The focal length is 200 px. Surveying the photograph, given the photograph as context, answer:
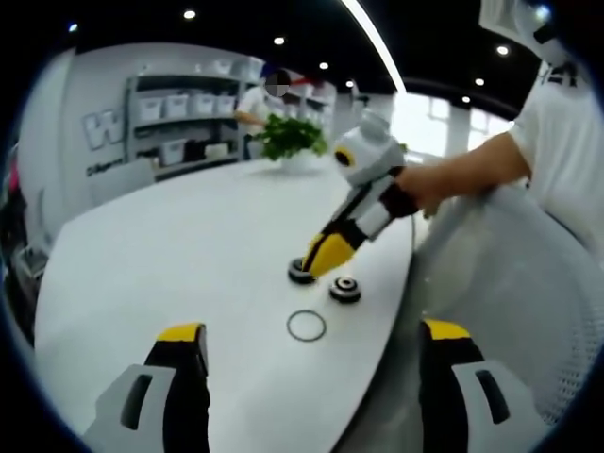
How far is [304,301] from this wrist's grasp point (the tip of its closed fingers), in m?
0.14

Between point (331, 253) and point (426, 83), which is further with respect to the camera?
point (426, 83)

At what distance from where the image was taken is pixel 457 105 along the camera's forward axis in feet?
9.91

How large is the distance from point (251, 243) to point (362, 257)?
0.21 metres

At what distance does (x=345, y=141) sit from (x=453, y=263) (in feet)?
0.77

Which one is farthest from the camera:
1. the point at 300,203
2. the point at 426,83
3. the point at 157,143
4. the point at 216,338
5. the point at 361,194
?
the point at 426,83

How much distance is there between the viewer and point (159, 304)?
0.21m

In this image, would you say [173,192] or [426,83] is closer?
[173,192]

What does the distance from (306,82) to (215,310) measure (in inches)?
175.85

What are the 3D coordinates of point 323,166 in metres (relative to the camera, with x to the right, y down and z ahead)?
(0.092, -0.399, 1.189)

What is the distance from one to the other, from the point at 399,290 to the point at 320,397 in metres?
0.19

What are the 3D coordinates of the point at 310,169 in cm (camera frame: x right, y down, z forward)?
(0.9, -34.2, 107.4)

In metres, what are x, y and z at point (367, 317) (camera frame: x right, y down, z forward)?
(0.073, 0.107, 0.223)

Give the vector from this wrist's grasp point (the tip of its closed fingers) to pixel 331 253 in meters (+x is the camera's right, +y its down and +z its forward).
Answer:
(0.019, -0.037, 0.080)

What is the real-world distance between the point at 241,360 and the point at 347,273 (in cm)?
20.1

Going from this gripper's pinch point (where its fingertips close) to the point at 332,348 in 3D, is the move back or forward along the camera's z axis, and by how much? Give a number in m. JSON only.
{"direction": "forward", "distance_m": 0.070}

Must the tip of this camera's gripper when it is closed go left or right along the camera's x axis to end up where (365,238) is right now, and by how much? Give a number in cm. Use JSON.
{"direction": "right", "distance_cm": 5.5}

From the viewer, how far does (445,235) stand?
0.30 m

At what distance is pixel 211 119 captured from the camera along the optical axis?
2.22m

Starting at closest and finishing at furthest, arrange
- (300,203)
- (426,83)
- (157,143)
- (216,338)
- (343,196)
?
(216,338) < (300,203) < (343,196) < (157,143) < (426,83)

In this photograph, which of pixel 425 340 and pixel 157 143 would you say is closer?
pixel 425 340

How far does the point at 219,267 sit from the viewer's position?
29.7 cm

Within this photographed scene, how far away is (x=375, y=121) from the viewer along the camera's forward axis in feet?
0.62

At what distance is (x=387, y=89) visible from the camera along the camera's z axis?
153.03 inches

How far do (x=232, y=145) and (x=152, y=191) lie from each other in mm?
2364

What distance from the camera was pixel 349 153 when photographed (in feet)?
0.69

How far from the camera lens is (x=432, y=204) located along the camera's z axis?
23.5cm
